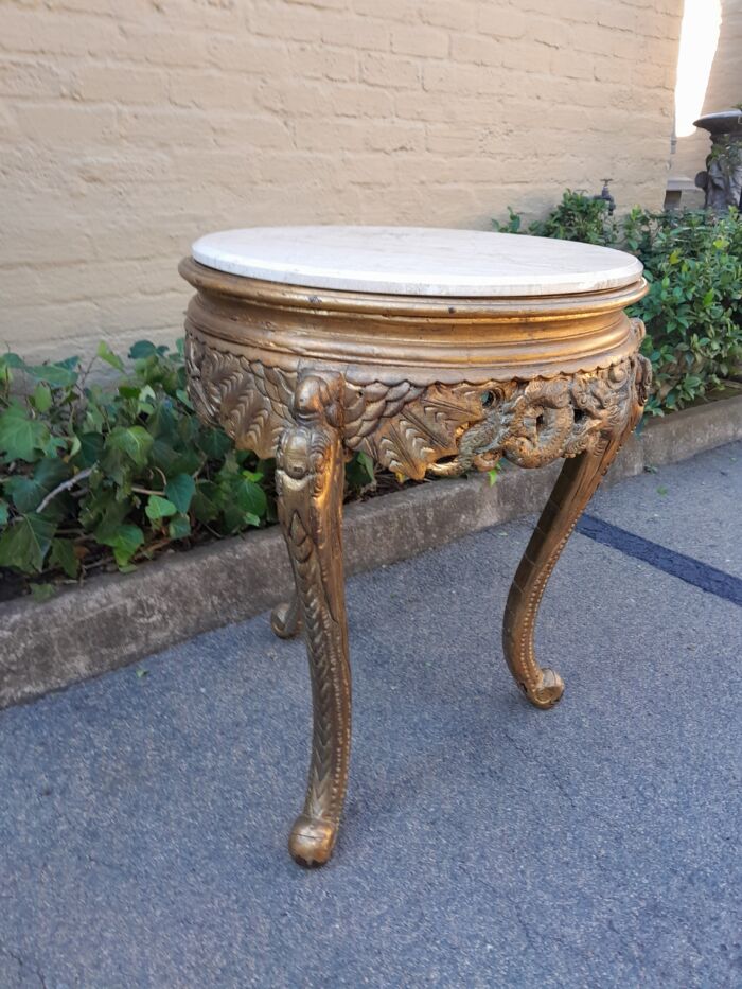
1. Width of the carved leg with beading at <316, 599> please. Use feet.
0.3 feet
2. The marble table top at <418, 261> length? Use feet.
1.7 feet
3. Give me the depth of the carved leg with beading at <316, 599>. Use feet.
4.5 feet
